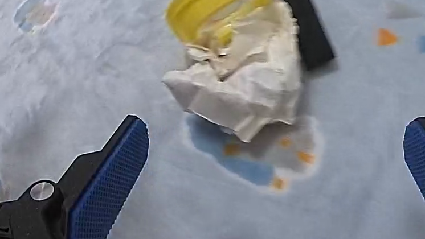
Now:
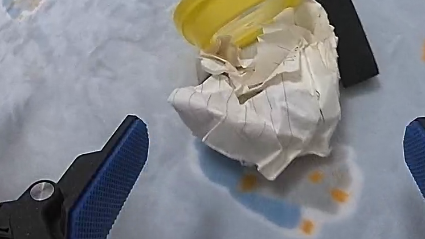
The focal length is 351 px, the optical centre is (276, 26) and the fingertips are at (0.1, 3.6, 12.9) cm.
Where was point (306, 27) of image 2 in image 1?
[274, 21]
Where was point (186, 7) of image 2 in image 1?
[175, 8]
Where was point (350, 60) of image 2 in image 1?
[311, 47]
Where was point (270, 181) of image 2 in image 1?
[245, 143]
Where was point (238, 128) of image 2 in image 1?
[216, 96]
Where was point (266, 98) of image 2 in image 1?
[240, 75]
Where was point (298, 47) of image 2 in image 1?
[266, 36]
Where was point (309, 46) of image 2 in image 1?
[274, 35]
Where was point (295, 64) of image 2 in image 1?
[262, 48]
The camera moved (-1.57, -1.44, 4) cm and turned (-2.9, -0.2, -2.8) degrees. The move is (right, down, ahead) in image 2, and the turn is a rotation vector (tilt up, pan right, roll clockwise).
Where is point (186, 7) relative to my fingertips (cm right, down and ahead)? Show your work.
In image 1: (175, 8)
Lens distortion: small
Corrected for the turn = (175, 8) rotated by (2.9, 0.2, 2.8) degrees = (177, -15)
Shift in y = -15 - 7 = -22 px
Pixels from centre = -15 - 26 = -41 px
Depth = (focal length * move down - pixels from centre * move ahead) / shift = (351 * (-1.44) - (-41) * 4) / (-22) = (-505.44 - (-164)) / (-22) = -341.44 / (-22) = 15.5 cm
Right of the camera = (x - centre x) * depth / focal length = (186 - 276) * 15.5 / 351 = -4.0 cm
Down from the camera = (y - centre y) * depth / focal length = (7 - 26) * 15.5 / 351 = -0.8 cm
From the fingertips = (right, down, depth) - fingertips = (-4.0, -0.8, 15.5) - (0.1, 3.6, 12.9) = (-4.1, -4.4, 2.6) cm
Between the fingers? no
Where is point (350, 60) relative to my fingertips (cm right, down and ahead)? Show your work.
In image 1: (311, 47)
Lens distortion: small
Corrected for the turn = (311, 47) rotated by (2.9, 0.2, 2.8) degrees = (312, 31)
Shift in x = 312 - 350 = -38 px
Pixels from centre = 312 - 276 = 36 px
Depth = (focal length * move right - pixels from centre * move ahead) / shift = (351 * (-1.57) - 36 * 4) / (-38) = (-551.07 - 144) / (-38) = -695.07 / (-38) = 18.3 cm
Right of the camera = (x - centre x) * depth / focal length = (350 - 276) * 18.3 / 351 = 3.9 cm
Down from the camera = (y - centre y) * depth / focal length = (60 - 26) * 18.3 / 351 = 1.8 cm
From the fingertips = (right, down, depth) - fingertips = (3.9, 1.8, 18.3) - (0.1, 3.6, 12.9) = (3.8, -1.8, 5.4) cm
Between the fingers? no
